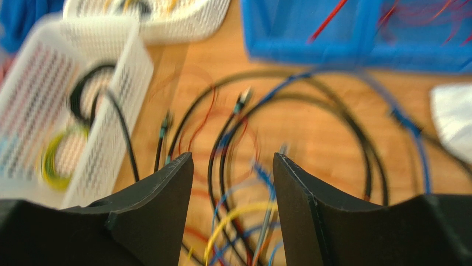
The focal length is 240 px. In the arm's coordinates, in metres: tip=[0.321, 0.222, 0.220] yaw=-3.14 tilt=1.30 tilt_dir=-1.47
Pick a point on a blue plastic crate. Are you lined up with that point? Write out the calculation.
Blue plastic crate: at (281, 21)
Going straight down, the gripper lands at: (281, 198)
Error right in the image ≈ 0.025 m
Error up in the image ≈ 0.289 m
Image right, in the arm's axes = (cos(yaw), sin(yaw)) = (cos(-3.14), sin(-3.14)) = (-1.000, -0.002)
Image up, in the arm's axes = (-sin(yaw), cos(yaw)) = (0.002, -1.000)
Move = error right × image right + error up × image up = 0.025 × (-1.000, -0.002) + 0.289 × (0.002, -1.000) = (-0.024, -0.289) m
Target = tip + move = (0.321, 0.222) + (-0.024, -0.289) = (0.297, -0.067) m
Length of the move = √((-0.024)² + (-0.289)²) = 0.290 m
Lined up (within 0.02 m)? 0.290 ≥ 0.02, so no
